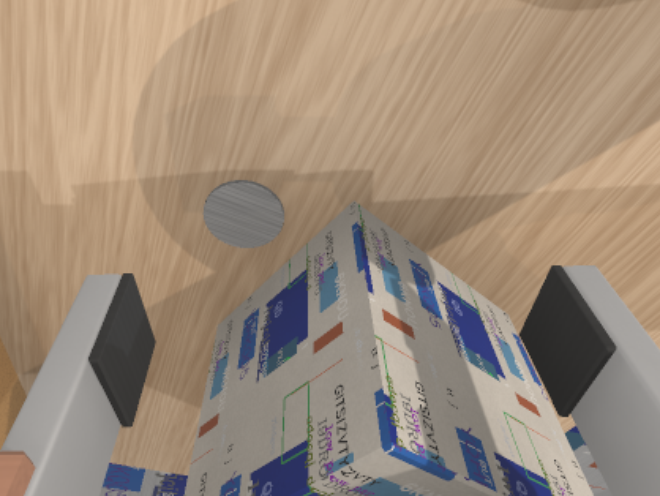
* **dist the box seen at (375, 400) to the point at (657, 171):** 11.4 cm
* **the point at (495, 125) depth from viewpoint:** 12.6 cm
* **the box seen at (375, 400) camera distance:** 8.9 cm
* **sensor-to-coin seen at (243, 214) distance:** 13.9 cm
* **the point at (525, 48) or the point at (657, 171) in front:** The point at (525, 48)
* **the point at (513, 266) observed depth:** 16.1 cm
